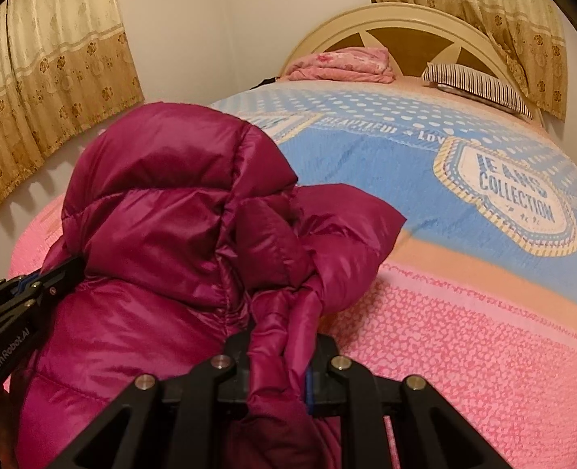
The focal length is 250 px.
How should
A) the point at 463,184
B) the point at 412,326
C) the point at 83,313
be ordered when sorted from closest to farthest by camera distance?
the point at 83,313, the point at 412,326, the point at 463,184

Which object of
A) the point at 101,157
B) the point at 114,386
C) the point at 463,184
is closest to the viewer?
the point at 114,386

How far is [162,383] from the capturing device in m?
0.063

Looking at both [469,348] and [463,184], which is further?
[463,184]

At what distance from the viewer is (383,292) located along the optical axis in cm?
18.1

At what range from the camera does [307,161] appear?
34.8 cm

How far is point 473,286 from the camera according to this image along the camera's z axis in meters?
0.168

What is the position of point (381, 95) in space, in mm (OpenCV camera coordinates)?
(310, -463, 685)

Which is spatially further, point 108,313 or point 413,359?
point 413,359

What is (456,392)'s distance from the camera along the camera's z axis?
0.110 meters

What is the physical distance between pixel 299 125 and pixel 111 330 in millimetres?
468

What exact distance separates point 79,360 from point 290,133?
1.457 feet

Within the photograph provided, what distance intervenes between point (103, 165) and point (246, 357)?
148 millimetres

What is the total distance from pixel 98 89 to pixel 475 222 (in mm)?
1665

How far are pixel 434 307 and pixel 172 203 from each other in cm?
19.6

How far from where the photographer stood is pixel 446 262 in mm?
191

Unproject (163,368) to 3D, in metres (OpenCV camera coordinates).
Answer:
(-0.059, 0.063, 0.094)

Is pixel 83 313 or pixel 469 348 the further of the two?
pixel 469 348

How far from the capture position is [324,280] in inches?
4.66

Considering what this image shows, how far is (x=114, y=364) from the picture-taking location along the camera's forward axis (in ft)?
0.277

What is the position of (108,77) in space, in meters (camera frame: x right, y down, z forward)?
(-1.013, -0.941, 0.921)

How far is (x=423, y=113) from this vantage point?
1.694 ft

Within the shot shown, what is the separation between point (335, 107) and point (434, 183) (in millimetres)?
388
